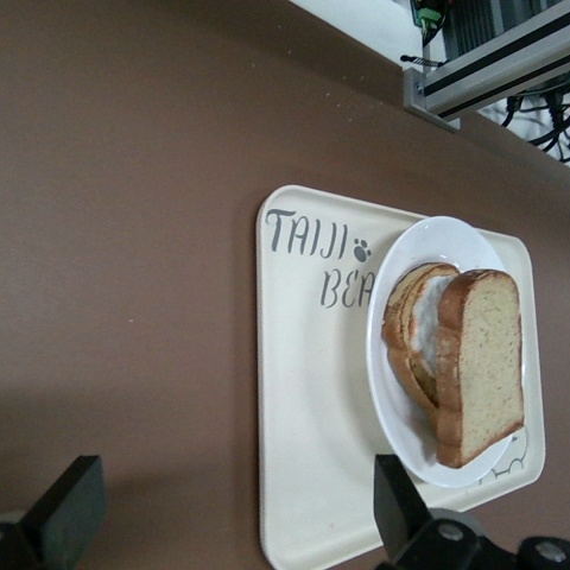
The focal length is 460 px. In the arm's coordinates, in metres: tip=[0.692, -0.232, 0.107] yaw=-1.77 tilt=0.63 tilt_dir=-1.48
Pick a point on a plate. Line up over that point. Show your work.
Plate: at (445, 240)
Going straight down, the gripper lands at: (135, 417)
Error right in the image ≈ 0.268 m
Error up in the image ≈ 0.121 m
Image right, in the arm's axes = (cos(yaw), sin(yaw)) = (cos(-1.77), sin(-1.77)) = (-0.198, -0.980)
Image up, in the arm's axes = (-sin(yaw), cos(yaw)) = (0.980, -0.198)
Move = error right * image right + error up * image up = 0.268 * (-0.198, -0.980) + 0.121 * (0.980, -0.198) = (0.066, -0.287) m
Target = tip + move = (0.692, -0.232) + (0.066, -0.287) = (0.758, -0.519) m
Distance to move = sqrt(0.066^2 + (-0.287)^2) = 0.294 m
Lined up to begin with (within 0.02 m)? 0.294 >= 0.02, so no
